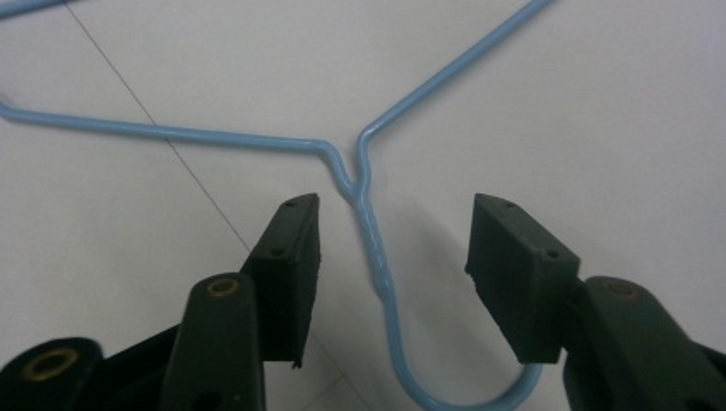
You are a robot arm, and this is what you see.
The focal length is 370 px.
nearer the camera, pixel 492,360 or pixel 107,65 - pixel 492,360
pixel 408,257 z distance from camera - 5 in
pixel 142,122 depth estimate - 6 in
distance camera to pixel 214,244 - 5 in
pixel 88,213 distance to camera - 5 in
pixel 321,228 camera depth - 5 in
